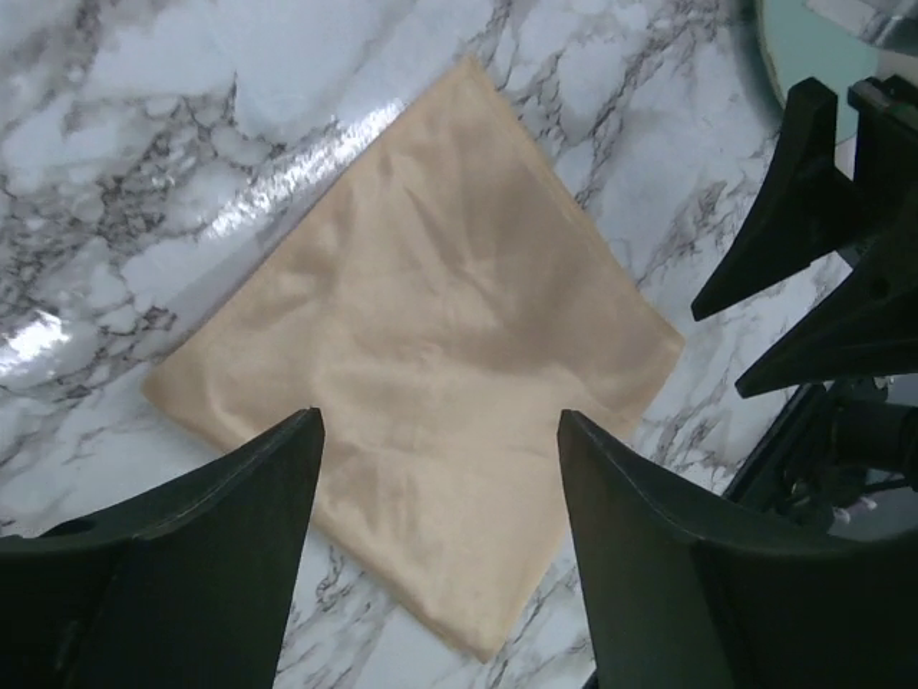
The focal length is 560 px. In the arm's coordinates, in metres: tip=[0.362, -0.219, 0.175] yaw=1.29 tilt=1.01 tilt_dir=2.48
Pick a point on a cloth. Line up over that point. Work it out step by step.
Cloth: pixel (445, 307)
Where the gripper would land: (304, 398)
Offset right in the picture: about 0.077 m
Offset up in the picture: about 0.047 m
Picture right, in the arm's axes = (cos(yaw), sin(yaw)) = (cos(1.29), sin(1.29)) = (0.277, 0.961)
Picture up, in the arm's axes = (-sin(yaw), cos(yaw)) = (-0.961, 0.277)
Move = offset right * picture right + offset up * picture up = 0.077 * (0.277, 0.961) + 0.047 * (-0.961, 0.277) = (-0.024, 0.087) m
Goal = tip + move = (0.362, -0.219) + (-0.024, 0.087) = (0.338, -0.132) m
Distance to move = sqrt((-0.024)^2 + 0.087^2) = 0.090 m
Lined up to begin with (within 0.02 m)? 0.090 >= 0.02, so no
